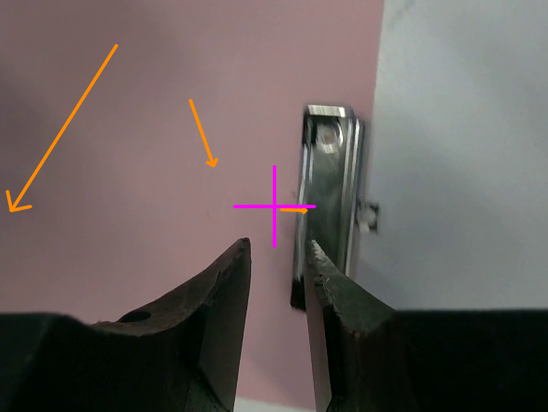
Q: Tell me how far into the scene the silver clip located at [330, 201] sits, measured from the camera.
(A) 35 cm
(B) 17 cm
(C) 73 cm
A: (B)
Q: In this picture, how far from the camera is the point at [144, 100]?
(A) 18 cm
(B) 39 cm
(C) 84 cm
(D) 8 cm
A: (A)
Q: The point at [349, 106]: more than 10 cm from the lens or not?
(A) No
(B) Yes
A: (B)
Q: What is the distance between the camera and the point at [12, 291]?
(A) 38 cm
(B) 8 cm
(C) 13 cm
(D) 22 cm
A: (D)
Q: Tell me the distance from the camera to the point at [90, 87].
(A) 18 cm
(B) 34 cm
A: (A)
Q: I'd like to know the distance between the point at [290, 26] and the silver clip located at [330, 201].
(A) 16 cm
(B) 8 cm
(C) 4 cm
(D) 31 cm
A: (B)
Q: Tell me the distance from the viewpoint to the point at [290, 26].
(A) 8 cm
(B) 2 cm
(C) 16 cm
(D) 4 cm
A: (C)
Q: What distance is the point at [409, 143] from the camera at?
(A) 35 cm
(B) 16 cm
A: (B)
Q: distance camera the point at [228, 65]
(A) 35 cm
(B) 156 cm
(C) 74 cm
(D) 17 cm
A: (D)
